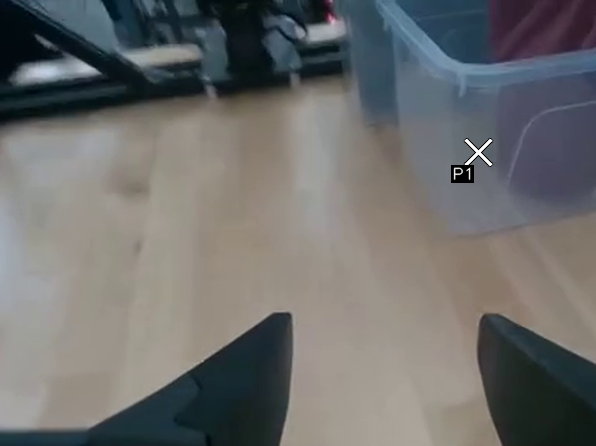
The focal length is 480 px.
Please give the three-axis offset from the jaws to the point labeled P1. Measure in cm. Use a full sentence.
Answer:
In gripper coordinates, the offset from the fingertips to the point labeled P1 is 8 cm right, 1 cm up and 24 cm forward.
